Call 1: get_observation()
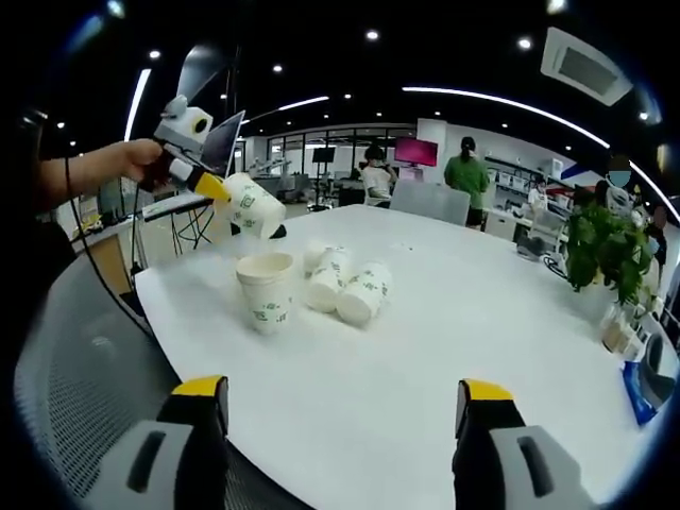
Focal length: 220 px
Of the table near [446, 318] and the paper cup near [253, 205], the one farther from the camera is the table.
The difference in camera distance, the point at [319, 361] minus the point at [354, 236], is -45.2 centimeters.
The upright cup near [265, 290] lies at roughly 24.4 centimeters from the camera.
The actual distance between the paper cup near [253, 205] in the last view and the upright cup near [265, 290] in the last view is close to 10.5 centimeters.
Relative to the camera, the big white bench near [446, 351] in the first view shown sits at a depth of 26.3 centimeters.
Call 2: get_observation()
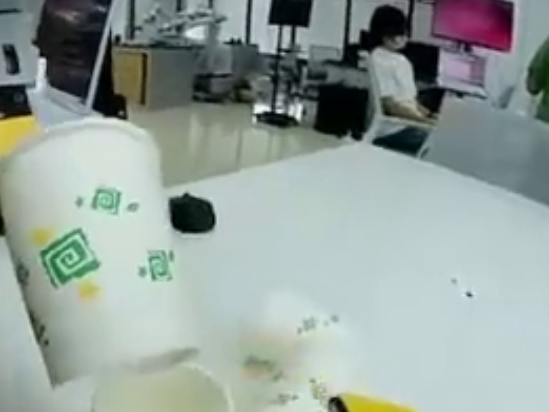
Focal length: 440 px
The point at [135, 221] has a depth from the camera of 13.6 centimeters.
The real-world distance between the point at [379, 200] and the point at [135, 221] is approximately 73.8 centimeters.
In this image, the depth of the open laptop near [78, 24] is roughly 54.9 centimeters.
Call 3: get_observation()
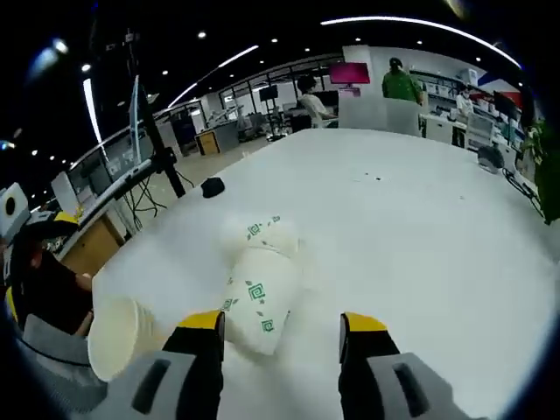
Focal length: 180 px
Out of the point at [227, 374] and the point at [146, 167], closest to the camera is the point at [227, 374].
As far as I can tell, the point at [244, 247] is 19.7 centimeters from the camera.
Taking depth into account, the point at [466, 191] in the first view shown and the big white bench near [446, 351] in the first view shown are 227.2 centimeters apart.
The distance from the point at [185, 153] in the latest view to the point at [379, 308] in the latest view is 637.0 centimeters.
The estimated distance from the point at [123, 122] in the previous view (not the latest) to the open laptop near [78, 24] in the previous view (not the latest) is 51.6 centimeters.
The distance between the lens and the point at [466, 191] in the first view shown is 195.6 centimeters.
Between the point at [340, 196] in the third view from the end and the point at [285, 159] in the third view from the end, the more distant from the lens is the point at [285, 159] in the third view from the end.
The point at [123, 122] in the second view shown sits 14.4 centimeters from the camera.
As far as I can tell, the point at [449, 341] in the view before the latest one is 45.2 centimeters from the camera.
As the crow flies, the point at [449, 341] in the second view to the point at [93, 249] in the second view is 43.5 centimeters.
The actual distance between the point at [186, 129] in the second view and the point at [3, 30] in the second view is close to 400.7 centimeters.
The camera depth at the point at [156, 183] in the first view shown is 22.8 centimeters.
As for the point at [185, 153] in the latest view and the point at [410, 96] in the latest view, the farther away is the point at [185, 153] in the latest view.
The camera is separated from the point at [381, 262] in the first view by 51.8 centimeters.
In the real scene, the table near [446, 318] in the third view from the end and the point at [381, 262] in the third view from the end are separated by 22.5 centimeters, point to point.
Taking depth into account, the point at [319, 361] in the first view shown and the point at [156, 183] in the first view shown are 34.2 centimeters apart.
